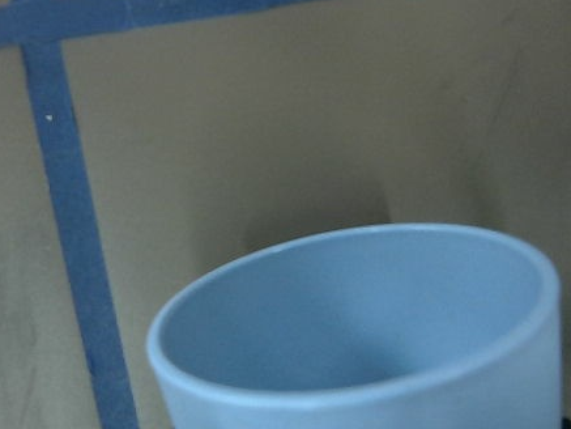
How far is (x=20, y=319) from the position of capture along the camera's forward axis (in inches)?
6.46

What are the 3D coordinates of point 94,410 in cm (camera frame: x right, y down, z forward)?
(-5.2, 5.3, 16.8)

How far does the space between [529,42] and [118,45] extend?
0.104 metres

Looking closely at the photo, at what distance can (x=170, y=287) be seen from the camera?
163 mm

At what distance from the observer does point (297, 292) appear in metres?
0.161

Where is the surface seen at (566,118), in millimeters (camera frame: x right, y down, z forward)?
(74, -25, 157)

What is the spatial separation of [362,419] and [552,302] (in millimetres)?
70

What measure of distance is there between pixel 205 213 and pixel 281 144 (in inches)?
1.05

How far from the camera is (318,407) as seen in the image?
94 millimetres

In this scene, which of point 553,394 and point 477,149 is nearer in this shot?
point 553,394

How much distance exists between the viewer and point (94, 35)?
0.503 feet

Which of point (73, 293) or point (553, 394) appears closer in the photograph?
point (553, 394)

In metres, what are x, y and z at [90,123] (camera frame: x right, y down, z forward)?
(-0.049, -0.023, 0.157)

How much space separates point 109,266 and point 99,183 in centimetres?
2.2

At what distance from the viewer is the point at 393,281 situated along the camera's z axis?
0.160 m

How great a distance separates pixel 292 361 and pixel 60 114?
86mm

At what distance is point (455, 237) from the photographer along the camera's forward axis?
0.522 ft

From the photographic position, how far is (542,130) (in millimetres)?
157

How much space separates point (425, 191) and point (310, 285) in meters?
0.040

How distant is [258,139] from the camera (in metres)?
0.157
